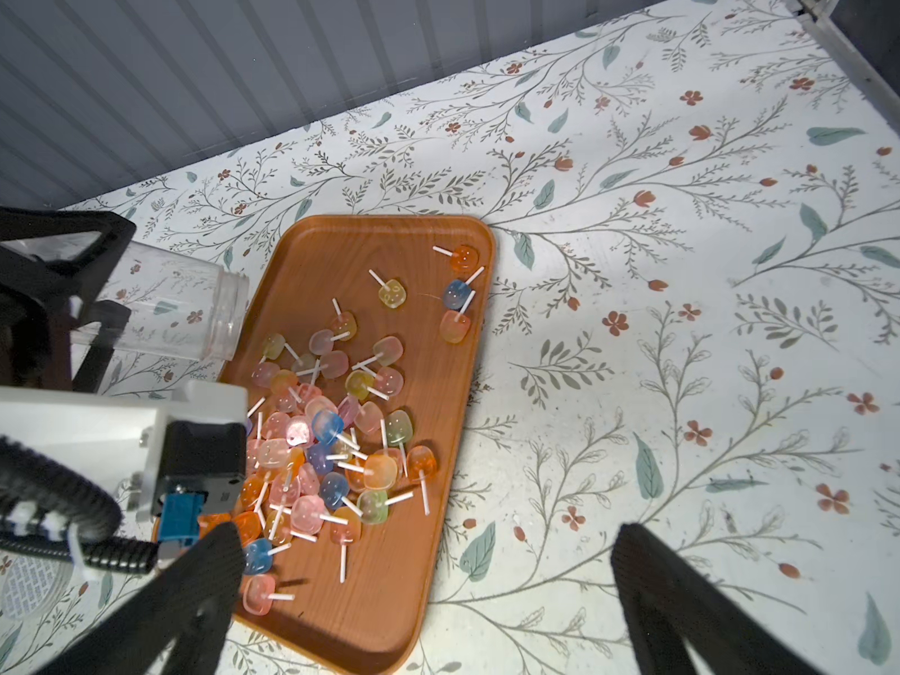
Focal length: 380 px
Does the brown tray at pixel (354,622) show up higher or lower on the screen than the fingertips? lower
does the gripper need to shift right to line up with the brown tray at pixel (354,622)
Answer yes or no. no
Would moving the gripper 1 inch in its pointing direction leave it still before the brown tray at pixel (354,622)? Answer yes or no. yes
